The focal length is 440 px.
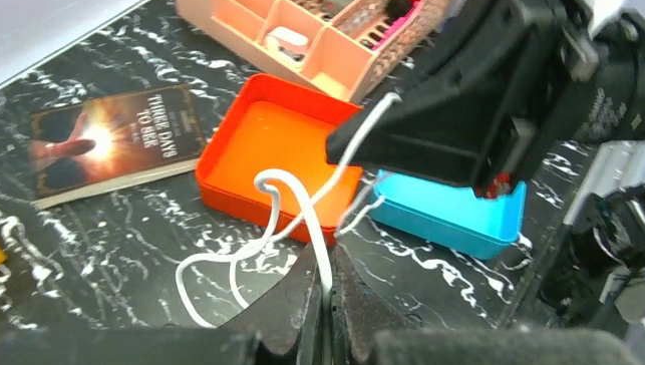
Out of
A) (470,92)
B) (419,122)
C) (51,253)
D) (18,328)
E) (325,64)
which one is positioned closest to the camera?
(470,92)

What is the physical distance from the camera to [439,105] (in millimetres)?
204

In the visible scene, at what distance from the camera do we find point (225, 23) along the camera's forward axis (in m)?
0.65

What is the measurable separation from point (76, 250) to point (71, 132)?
160mm

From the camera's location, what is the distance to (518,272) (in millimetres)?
553

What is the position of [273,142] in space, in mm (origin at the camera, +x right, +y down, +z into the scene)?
(-67, -54, 599)

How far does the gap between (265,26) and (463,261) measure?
425mm

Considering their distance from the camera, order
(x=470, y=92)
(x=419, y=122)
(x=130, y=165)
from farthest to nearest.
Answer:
(x=130, y=165) > (x=419, y=122) > (x=470, y=92)

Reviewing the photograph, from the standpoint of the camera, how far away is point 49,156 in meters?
0.54

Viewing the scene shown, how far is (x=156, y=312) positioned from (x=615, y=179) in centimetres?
66.8

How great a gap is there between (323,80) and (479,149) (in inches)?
18.89

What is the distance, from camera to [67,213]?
1.702 feet

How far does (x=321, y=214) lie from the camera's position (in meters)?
0.55

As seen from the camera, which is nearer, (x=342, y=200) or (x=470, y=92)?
(x=470, y=92)

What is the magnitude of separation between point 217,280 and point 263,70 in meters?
0.33

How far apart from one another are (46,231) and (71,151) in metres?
0.10

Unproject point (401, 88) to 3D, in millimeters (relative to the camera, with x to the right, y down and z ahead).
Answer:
(40, -47, 217)

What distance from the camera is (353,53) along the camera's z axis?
0.61 m

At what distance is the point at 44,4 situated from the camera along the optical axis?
0.61 meters

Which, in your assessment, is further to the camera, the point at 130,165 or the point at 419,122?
the point at 130,165

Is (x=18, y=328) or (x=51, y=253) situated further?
(x=51, y=253)

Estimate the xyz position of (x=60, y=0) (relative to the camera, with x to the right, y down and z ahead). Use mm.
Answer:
(-368, -256, 621)

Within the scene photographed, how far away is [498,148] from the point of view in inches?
8.14
